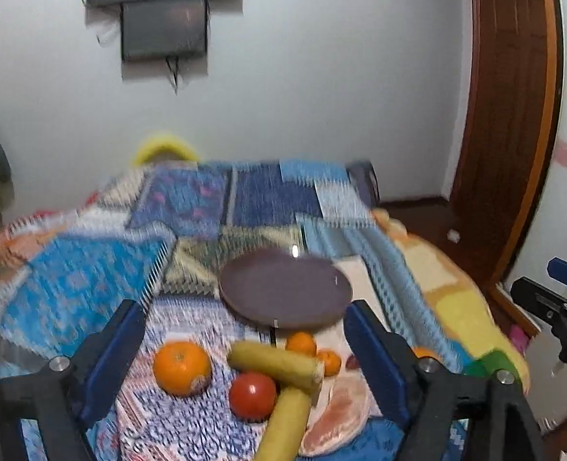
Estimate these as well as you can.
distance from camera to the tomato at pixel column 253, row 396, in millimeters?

Approximately 248 millimeters.

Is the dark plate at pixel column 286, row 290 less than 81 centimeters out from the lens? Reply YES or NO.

YES.

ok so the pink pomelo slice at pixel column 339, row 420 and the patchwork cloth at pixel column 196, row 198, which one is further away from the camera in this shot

The patchwork cloth.

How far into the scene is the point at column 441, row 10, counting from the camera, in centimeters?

Approximately 143.6 centimeters.

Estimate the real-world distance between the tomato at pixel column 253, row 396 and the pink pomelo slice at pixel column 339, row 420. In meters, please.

Approximately 0.088 meters.

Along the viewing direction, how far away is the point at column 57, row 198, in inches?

Approximately 48.5 inches.

